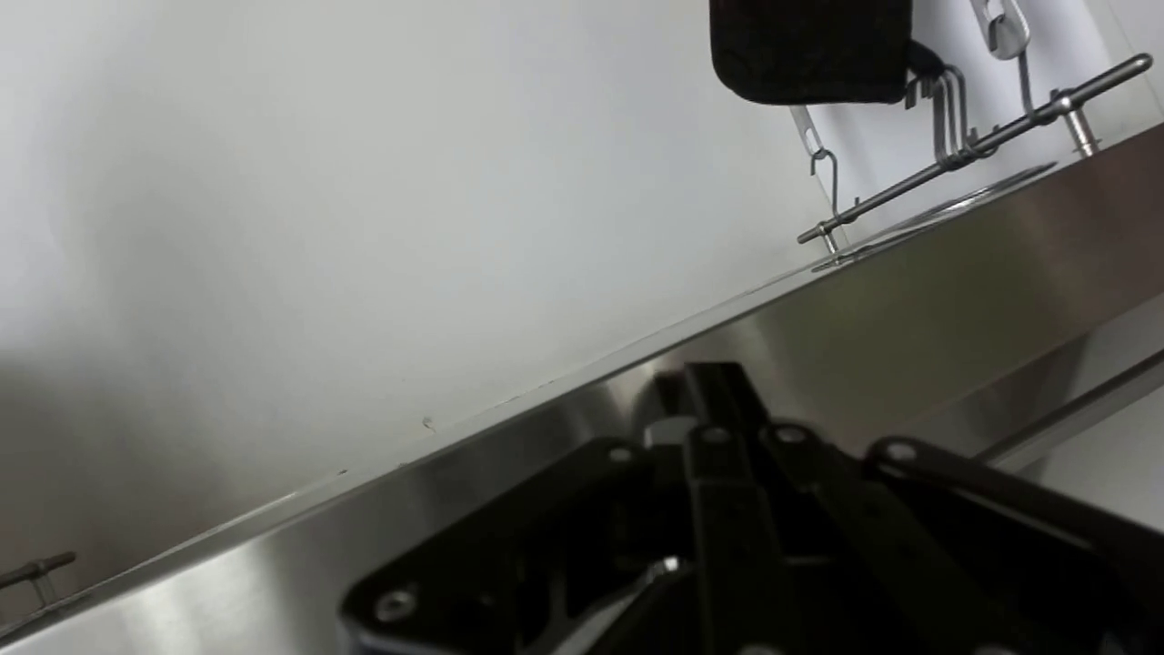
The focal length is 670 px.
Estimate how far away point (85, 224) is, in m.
0.578
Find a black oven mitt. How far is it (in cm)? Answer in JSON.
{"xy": [802, 51], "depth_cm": 49.0}
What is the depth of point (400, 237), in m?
0.616
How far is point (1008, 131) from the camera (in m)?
0.426
